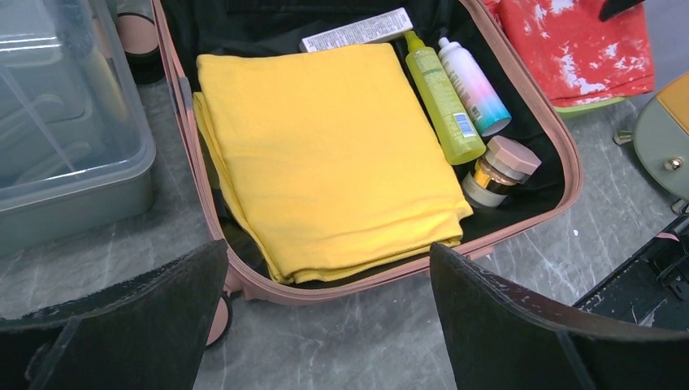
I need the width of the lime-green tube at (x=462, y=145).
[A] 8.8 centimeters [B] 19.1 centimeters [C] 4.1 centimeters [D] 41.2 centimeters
[C]

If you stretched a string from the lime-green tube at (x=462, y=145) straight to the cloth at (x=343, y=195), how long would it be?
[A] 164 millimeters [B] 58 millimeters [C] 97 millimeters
[A]

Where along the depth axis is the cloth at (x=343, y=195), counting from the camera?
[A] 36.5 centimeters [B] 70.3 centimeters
[A]

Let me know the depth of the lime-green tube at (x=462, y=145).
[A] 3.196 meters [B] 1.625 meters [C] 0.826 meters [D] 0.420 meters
[D]

